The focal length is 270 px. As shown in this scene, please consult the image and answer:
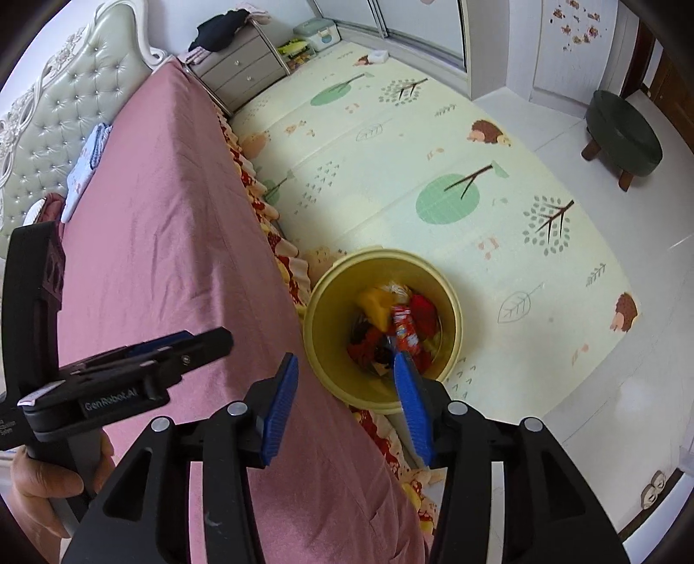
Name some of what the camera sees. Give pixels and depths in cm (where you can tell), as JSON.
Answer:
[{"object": "grey nightstand", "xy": [243, 74], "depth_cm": 95.6}, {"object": "red candy packet", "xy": [404, 332]}, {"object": "orange drawstring pouch", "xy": [375, 306]}, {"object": "yellow trash bin", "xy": [321, 339]}, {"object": "dark green stool", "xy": [625, 135]}, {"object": "pink cover", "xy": [174, 243], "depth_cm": 31.8}]

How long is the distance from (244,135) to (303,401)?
4.088 feet

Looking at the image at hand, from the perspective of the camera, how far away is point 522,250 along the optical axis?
24.80 inches

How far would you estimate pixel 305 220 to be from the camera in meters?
0.85

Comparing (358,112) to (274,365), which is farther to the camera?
(358,112)

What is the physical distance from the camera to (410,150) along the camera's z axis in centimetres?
79.1

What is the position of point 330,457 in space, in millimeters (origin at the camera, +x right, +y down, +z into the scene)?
(-17, 190, 260)

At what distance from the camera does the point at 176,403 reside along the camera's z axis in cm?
26.1

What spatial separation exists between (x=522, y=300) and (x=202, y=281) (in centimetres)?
73.0

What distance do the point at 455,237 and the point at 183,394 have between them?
72.3 centimetres

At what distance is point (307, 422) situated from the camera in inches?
10.85

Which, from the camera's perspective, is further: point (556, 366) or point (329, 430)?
point (556, 366)

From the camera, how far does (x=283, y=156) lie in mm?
949

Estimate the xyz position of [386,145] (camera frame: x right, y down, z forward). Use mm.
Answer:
(142, -503, 820)

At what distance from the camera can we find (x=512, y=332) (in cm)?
60.6

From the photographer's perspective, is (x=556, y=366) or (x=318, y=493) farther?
(x=556, y=366)

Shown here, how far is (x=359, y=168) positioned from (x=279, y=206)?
313 mm

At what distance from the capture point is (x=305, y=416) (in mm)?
280
